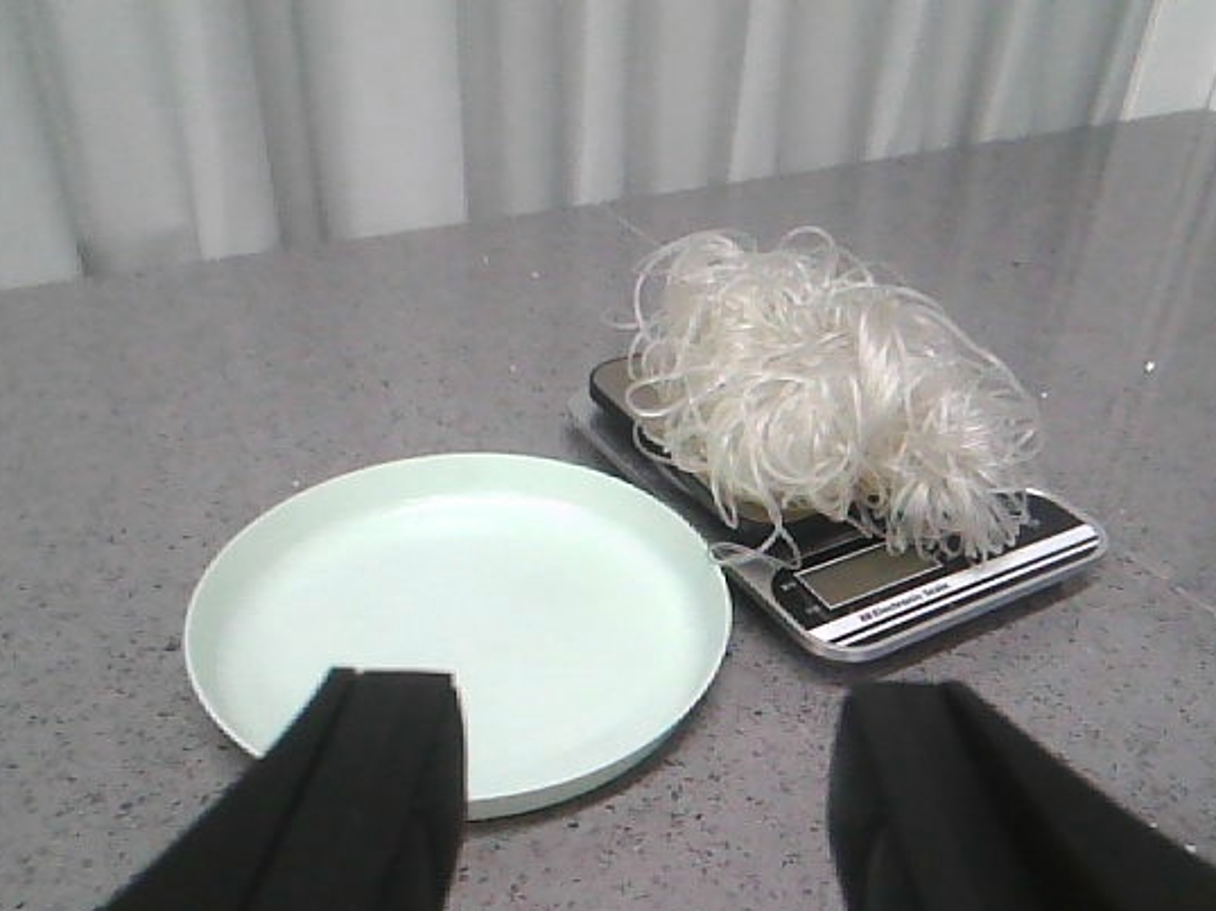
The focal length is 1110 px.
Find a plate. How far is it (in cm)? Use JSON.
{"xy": [534, 577], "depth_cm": 42.3}
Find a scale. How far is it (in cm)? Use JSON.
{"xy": [857, 604], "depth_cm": 39.5}
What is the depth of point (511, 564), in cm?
43.0
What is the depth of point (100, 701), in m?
0.366
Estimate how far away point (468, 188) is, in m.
0.743
